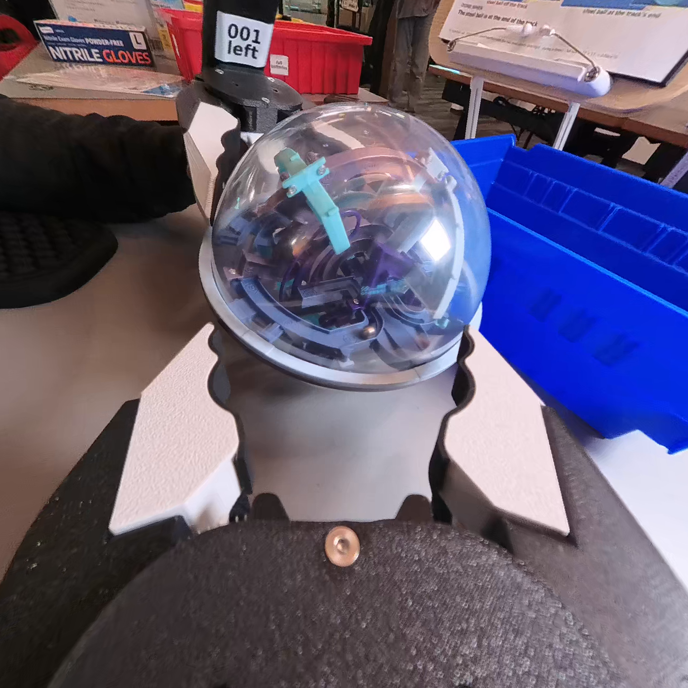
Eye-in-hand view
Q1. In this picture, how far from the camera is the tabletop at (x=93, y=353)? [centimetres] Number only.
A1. 21.4

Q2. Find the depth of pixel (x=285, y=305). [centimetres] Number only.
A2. 12.4

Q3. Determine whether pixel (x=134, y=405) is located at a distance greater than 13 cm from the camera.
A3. nope

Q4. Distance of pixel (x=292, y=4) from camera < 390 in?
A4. yep

